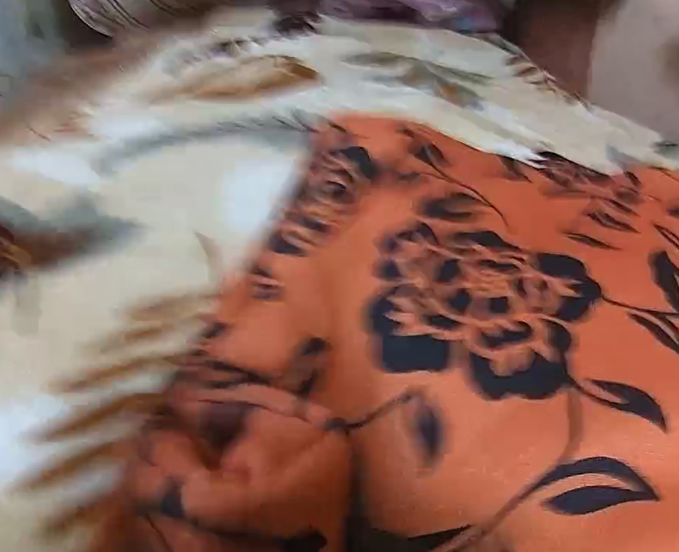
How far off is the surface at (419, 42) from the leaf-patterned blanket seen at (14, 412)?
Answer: 19.9 inches
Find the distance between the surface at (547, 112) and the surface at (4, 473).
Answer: 20.0 inches
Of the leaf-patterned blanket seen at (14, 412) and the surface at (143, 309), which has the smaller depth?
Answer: The leaf-patterned blanket seen at (14, 412)
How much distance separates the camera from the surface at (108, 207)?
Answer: 11.2 inches
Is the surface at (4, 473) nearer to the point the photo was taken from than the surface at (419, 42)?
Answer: Yep
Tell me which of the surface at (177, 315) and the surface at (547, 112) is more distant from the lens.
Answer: The surface at (547, 112)
